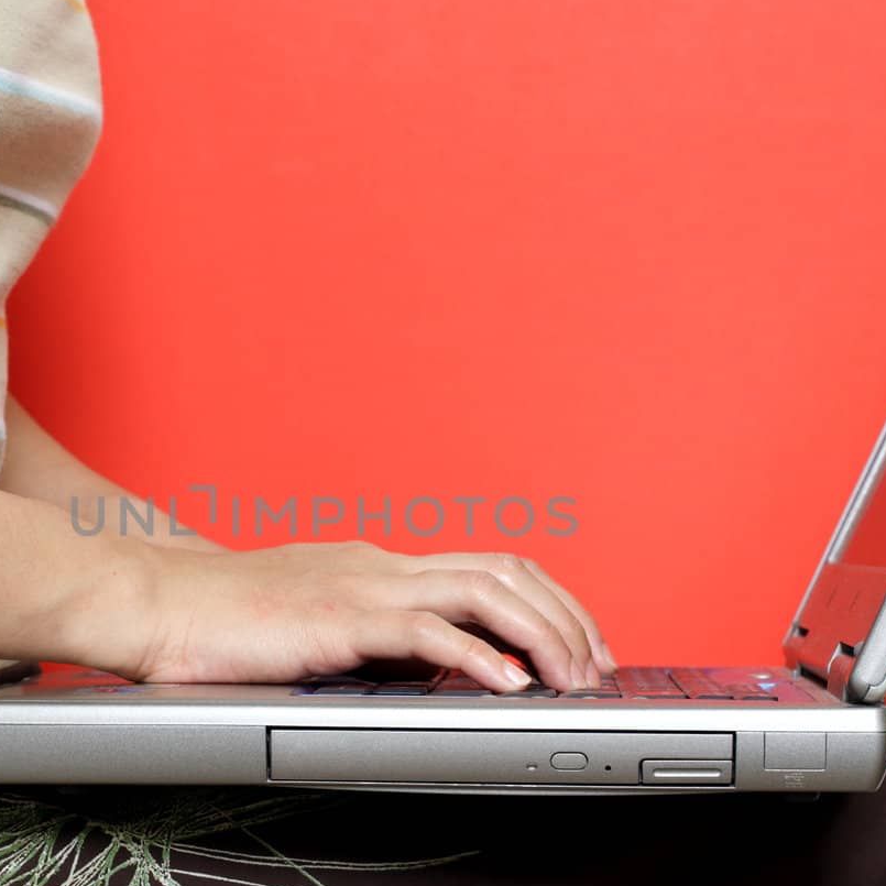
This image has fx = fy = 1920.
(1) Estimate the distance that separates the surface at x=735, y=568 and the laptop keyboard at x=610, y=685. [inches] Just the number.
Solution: 12.4
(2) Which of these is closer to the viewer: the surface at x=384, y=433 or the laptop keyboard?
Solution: laptop keyboard
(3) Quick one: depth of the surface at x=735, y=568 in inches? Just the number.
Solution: 32.6
